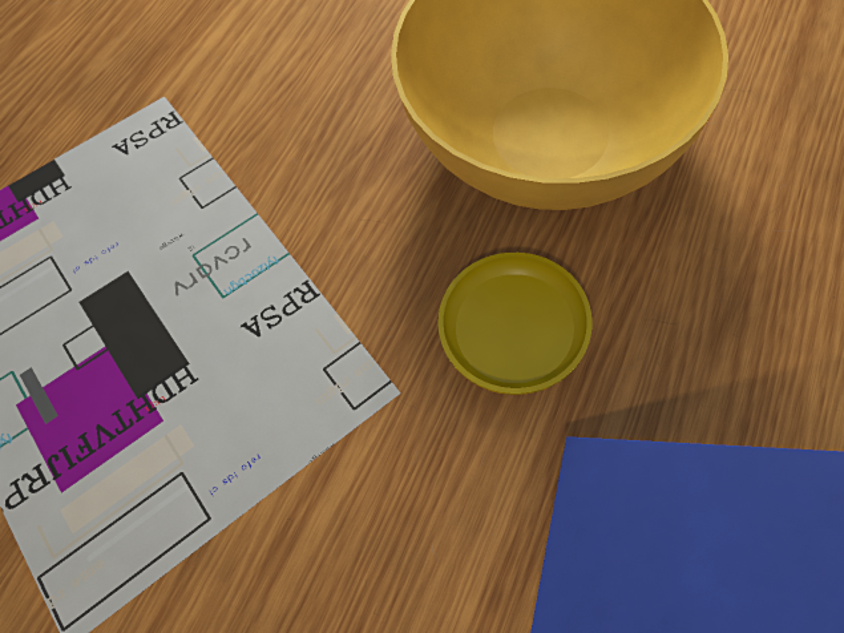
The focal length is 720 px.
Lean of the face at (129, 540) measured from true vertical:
90 degrees
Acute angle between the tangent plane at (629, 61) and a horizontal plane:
50 degrees
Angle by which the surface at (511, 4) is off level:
62 degrees
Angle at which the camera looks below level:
65 degrees
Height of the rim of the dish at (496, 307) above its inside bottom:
0.01 metres
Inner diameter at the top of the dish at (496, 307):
0.08 metres
